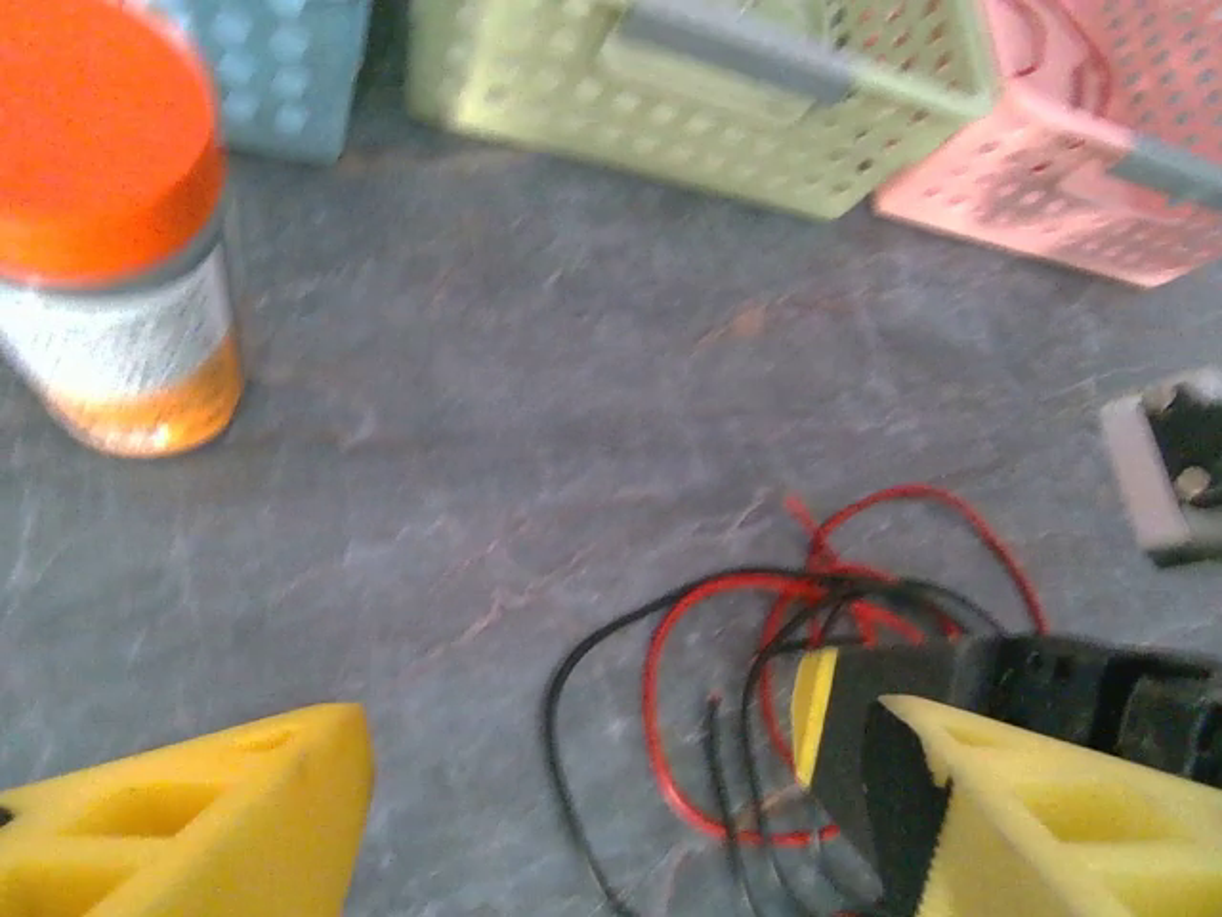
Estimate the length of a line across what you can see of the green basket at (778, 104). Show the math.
Actual span ≈ 20.8 cm
Opposite edges: (409, 108), (990, 108)
Apparent span = 990 - 409 = 581 px
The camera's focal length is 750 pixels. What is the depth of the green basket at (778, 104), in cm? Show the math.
Depth = focal length × actual span / apparent span = 750 × 20.8 / 581 = 26.9 cm
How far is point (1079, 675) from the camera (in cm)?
14.0
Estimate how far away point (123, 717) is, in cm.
18.7
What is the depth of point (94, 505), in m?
0.200
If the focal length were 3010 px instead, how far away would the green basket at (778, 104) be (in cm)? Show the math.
Depth = focal length × actual span / apparent span = 3010 × 20.8 / 581 = 107.8 cm
